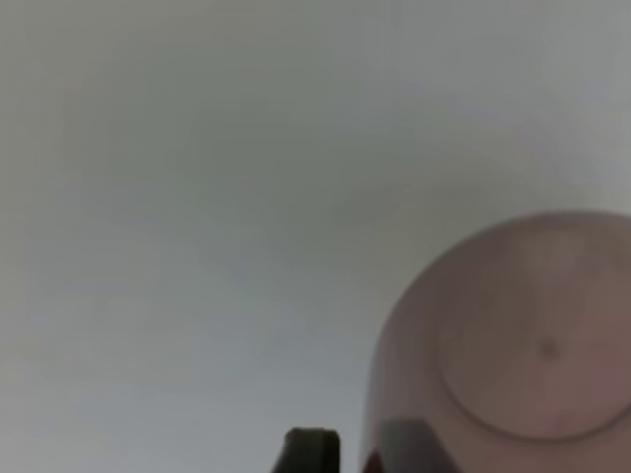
i need the depth for the spot at pixel [109, 170]
Give it in centimetres. No need to be exact. Tell me briefly.
Answer:
The z-distance from the camera to the spot at pixel [109, 170] is 18 centimeters.
From where this photo was taken, how far away is the spot at pixel [584, 155]? Give it in centimetres. No need to be exact. Tell me briefly.
Answer:
The spot at pixel [584, 155] has a depth from the camera of 18 centimeters.
Along the viewing direction, how far away is the spot at pixel [177, 354]? Give it in centimetres. No need to be exact. Tell me briefly.
Answer:
In camera coordinates, the spot at pixel [177, 354] has a depth of 19 centimeters.
